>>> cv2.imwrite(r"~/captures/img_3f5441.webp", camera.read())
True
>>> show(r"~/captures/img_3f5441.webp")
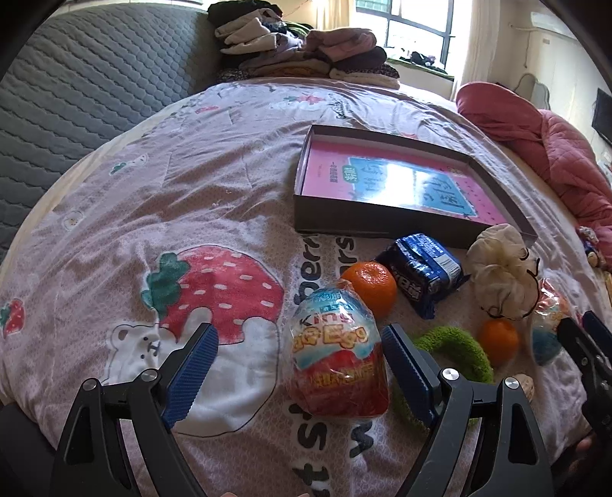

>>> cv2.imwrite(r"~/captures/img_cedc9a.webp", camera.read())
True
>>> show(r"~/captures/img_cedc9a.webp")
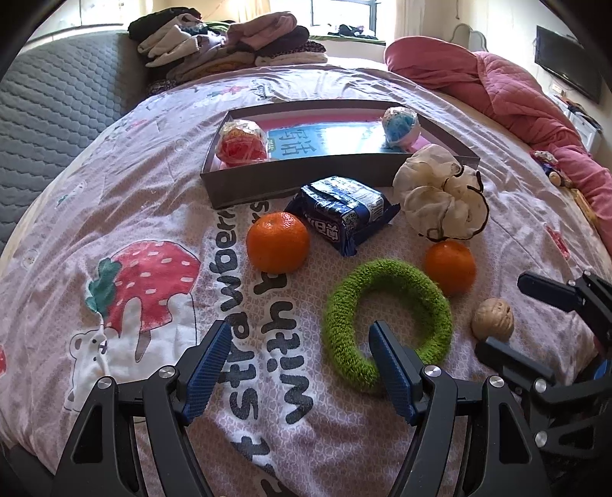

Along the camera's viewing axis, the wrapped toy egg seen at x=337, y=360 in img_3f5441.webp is 9 cm out.
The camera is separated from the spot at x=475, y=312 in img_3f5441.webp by 16 cm.
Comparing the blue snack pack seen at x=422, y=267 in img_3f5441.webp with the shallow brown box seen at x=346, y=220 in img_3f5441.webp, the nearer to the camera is the blue snack pack.
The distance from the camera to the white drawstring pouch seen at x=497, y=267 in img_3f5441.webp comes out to 14 cm.
